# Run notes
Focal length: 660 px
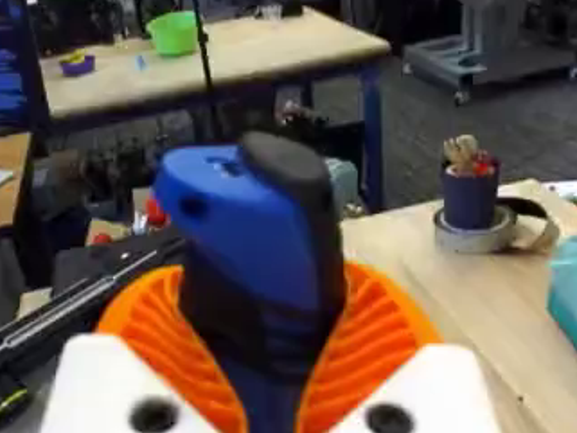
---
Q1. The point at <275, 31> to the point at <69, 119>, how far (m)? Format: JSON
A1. {"answer_m": 0.80}

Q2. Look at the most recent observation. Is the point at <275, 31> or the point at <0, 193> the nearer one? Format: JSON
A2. {"answer": "point at <0, 193>"}

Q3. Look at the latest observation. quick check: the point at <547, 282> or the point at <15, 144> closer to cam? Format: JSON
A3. {"answer": "point at <547, 282>"}

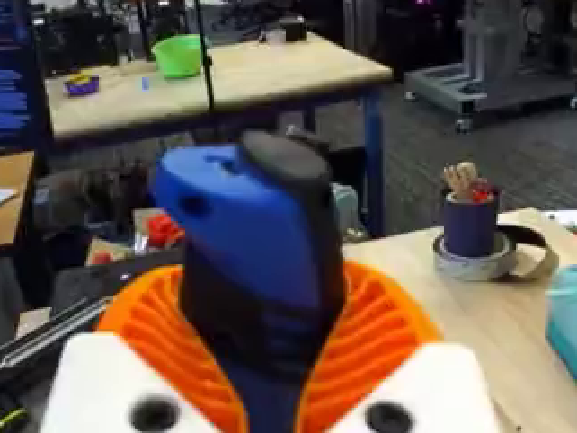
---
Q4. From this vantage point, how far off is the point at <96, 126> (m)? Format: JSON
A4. {"answer_m": 1.60}

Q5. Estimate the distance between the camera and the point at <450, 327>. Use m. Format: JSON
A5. {"answer_m": 0.76}

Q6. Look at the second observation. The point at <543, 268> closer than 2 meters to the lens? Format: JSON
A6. {"answer": true}

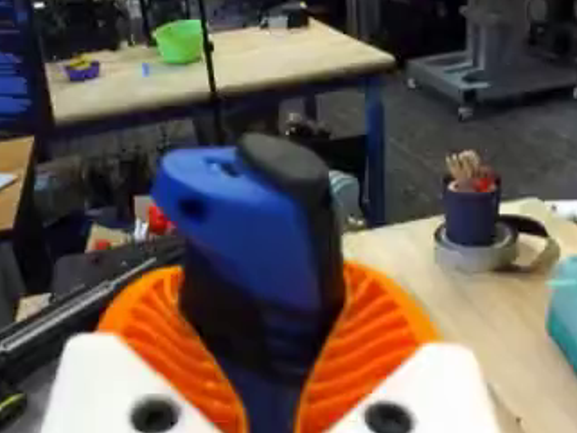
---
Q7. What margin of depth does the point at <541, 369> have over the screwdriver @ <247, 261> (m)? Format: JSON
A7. {"answer_m": 0.51}

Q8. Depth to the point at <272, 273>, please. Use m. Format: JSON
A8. {"answer_m": 0.17}

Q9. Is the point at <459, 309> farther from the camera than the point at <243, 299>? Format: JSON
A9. {"answer": true}

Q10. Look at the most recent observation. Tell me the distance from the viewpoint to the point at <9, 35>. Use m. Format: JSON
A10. {"answer_m": 1.14}

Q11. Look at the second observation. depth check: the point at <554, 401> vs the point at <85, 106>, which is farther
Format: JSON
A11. {"answer": "point at <85, 106>"}

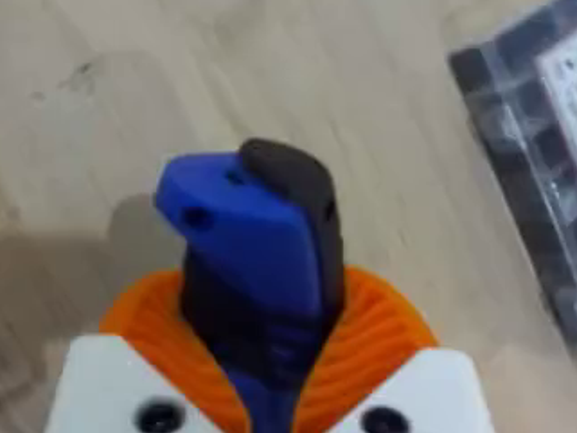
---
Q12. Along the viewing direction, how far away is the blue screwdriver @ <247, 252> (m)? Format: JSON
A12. {"answer_m": 0.17}

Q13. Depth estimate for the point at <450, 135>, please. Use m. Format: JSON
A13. {"answer_m": 0.34}

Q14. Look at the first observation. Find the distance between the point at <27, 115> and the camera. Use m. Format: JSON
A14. {"answer_m": 1.20}

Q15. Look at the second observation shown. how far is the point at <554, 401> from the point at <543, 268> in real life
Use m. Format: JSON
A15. {"answer_m": 0.24}

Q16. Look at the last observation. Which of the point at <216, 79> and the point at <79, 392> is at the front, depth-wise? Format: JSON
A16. {"answer": "point at <79, 392>"}

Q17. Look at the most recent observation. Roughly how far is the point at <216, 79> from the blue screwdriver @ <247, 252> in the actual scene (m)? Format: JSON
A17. {"answer_m": 0.13}

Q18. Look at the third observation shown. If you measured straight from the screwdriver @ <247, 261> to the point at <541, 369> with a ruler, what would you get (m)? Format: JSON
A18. {"answer_m": 0.59}

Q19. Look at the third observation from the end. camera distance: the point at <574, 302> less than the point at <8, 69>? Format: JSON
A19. {"answer": true}

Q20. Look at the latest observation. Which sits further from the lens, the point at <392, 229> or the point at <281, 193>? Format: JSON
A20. {"answer": "point at <392, 229>"}

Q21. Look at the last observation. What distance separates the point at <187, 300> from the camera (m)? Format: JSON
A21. {"answer_m": 0.17}

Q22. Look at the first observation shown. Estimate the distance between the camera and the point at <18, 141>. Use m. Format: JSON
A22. {"answer_m": 1.46}

